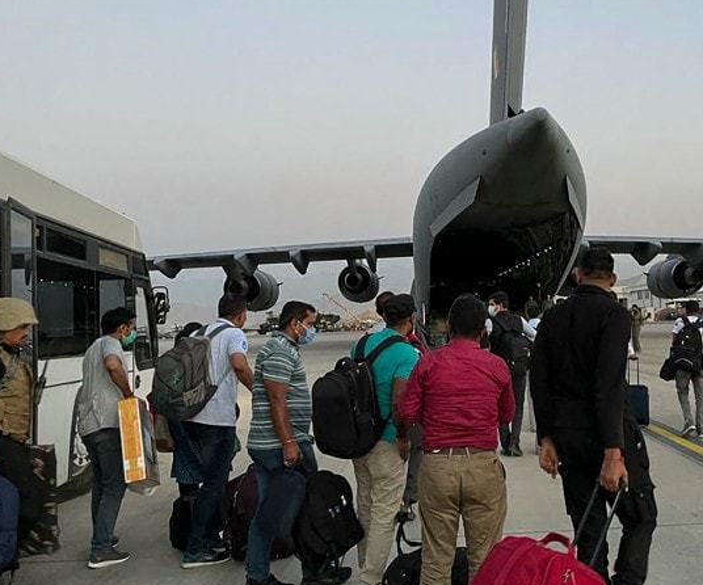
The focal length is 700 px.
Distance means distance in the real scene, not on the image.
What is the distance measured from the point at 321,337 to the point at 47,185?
3704 cm

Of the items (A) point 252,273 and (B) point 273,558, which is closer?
(B) point 273,558

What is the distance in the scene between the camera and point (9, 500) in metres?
3.51

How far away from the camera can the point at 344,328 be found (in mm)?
71673

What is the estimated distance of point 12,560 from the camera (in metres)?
3.53

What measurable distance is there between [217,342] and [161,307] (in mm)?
4291

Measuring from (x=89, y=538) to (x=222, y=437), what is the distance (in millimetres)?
1536

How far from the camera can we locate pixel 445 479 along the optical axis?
9.63 ft

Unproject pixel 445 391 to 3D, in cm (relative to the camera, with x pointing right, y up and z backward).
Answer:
(41, -43, -300)

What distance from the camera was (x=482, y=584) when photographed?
7.92 feet

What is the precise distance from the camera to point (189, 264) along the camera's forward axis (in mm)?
27094

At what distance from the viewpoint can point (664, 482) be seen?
5705mm

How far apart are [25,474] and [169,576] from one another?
42.3 inches

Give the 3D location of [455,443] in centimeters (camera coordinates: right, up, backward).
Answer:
(45, -65, -297)

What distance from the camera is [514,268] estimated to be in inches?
518

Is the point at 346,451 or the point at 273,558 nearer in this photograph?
the point at 346,451

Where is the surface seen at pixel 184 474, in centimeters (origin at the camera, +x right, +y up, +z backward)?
(-109, -118, -453)

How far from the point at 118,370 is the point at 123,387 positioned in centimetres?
11

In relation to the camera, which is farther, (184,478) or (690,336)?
(690,336)

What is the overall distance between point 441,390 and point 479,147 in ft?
20.6

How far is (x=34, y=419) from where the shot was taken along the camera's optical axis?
14.4 feet

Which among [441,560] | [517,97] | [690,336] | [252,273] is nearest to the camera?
[441,560]

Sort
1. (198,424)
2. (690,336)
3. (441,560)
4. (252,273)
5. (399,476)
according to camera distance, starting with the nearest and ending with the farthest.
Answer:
(441,560)
(399,476)
(198,424)
(690,336)
(252,273)
